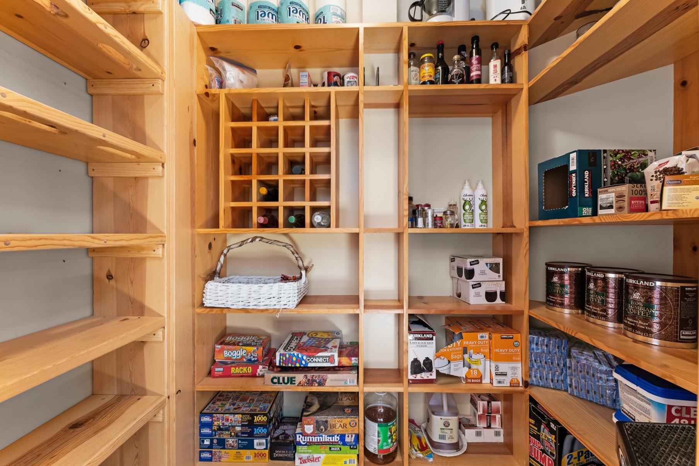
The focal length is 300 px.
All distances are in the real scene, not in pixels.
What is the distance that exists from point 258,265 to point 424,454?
126cm

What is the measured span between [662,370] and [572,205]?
2.02ft

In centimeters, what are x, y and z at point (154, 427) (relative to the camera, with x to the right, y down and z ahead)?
(-76, 76, 115)

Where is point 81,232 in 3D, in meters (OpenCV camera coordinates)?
(-1.01, 0.00, 1.11)

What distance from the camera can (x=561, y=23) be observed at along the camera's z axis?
1385mm

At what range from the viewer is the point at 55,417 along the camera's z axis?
102cm

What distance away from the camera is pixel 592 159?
1.12 m

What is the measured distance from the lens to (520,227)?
4.41 ft

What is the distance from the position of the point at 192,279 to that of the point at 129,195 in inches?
17.2

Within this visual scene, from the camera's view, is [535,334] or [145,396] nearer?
[145,396]

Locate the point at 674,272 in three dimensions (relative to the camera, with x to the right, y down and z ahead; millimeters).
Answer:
(1385, 166, 1257)

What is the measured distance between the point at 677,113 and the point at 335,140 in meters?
1.47

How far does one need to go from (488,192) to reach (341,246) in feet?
2.85

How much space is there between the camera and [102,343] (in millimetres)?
878

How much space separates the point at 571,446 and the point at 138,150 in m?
1.99

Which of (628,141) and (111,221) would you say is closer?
(111,221)

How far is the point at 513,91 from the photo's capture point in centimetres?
135

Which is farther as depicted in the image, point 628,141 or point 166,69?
point 628,141

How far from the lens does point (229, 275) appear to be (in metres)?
1.67

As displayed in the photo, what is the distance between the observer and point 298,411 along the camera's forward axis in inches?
65.0

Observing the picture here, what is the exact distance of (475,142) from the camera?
1.63 meters
